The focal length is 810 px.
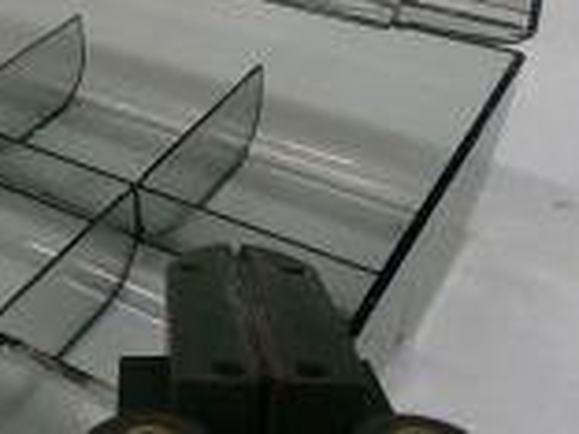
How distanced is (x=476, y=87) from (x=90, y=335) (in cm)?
10.3

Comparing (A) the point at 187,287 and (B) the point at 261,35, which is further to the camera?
(B) the point at 261,35

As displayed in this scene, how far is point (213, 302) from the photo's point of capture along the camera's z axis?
0.091 meters

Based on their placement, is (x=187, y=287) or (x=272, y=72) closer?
(x=187, y=287)

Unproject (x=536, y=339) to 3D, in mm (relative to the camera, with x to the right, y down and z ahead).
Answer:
(52, 27, 181)

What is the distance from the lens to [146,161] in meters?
0.220

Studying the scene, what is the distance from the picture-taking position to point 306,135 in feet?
0.742

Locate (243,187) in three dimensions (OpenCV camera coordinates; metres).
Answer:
(-0.013, -0.008, 0.214)

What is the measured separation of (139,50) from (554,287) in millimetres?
126

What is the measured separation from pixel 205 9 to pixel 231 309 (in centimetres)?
14.0

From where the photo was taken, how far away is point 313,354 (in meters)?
0.081

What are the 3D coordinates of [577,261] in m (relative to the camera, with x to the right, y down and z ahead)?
(0.066, 0.011, 0.202)

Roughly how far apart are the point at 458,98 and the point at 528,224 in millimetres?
39

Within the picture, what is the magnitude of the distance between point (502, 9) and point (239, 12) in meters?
0.064

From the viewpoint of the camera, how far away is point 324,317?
0.089m

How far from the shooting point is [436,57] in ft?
0.632

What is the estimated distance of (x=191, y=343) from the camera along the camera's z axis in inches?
3.20

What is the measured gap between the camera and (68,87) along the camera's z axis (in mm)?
236

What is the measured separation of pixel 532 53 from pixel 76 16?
0.485 ft

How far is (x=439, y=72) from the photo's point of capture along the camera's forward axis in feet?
0.639
